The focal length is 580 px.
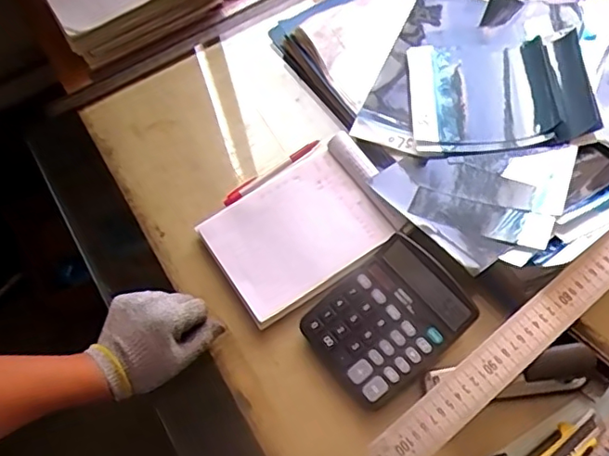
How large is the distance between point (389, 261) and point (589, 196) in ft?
0.70

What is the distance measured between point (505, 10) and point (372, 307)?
434 millimetres

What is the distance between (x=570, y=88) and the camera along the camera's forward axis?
2.106 feet

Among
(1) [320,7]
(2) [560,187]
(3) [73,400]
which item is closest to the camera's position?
(3) [73,400]

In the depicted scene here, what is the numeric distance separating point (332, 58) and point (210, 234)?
0.911ft

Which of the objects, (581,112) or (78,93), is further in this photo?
(78,93)

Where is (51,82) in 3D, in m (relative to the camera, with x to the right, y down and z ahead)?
(-0.367, -0.212, 0.848)

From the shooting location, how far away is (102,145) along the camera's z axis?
654 millimetres

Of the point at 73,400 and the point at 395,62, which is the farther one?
the point at 395,62

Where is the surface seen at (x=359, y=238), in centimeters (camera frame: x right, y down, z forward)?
(5.8, 1.1, 61.7)

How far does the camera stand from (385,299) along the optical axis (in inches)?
22.76

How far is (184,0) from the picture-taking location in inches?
28.80

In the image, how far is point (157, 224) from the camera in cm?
64.6

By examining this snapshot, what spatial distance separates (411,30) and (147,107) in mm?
353

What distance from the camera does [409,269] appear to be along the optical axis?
58.5 centimetres

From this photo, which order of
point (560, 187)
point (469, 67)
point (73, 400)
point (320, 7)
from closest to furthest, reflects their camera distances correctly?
point (73, 400) < point (560, 187) < point (469, 67) < point (320, 7)

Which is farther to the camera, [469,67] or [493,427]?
[469,67]

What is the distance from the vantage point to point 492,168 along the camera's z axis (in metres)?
0.62

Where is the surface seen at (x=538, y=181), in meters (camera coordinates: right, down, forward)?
(0.242, -0.048, 0.604)

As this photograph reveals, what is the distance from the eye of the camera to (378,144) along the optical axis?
67.6 cm

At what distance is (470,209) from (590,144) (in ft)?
0.47

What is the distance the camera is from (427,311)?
568 millimetres

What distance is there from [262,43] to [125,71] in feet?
0.61
